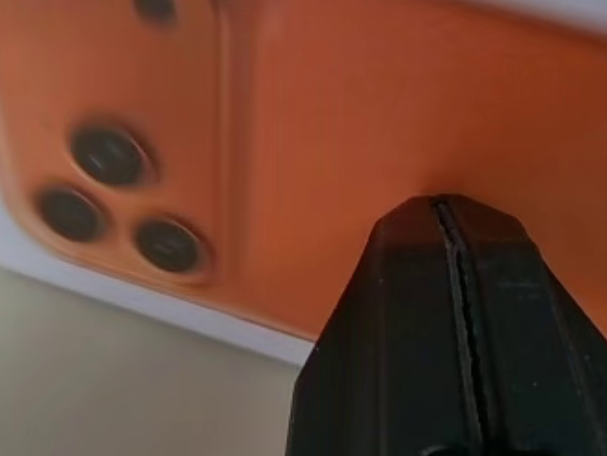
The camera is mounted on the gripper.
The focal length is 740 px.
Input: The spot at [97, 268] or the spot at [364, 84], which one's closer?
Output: The spot at [364, 84]
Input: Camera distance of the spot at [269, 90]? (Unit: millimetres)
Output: 93 mm
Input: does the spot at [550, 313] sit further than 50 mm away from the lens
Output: Yes
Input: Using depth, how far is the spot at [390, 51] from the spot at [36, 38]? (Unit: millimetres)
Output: 49 mm
